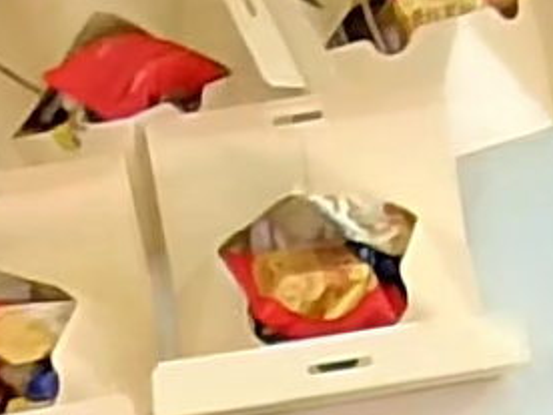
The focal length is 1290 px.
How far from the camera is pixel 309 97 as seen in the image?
54.1cm

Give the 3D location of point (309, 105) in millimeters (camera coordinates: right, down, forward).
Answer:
(14, -43, 541)

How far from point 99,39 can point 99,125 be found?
0.065 meters

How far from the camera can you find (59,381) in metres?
0.466

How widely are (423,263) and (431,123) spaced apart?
0.086 meters

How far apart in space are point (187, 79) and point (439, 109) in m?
0.118

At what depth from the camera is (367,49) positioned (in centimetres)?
58.9

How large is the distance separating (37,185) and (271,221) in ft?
0.313

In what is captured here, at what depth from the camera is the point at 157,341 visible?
540mm

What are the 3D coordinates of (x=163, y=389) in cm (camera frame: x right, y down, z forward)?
(-3.8, 6.1, 42.9)

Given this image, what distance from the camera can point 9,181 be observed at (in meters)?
0.521

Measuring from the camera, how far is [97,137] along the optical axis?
1.814 ft

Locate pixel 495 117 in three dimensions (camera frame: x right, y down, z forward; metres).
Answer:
(0.098, -0.040, 0.572)

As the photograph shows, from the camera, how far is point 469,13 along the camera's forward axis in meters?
0.580

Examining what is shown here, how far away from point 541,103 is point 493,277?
0.105 meters

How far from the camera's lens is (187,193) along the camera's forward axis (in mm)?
541

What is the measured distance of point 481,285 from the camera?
0.523 metres
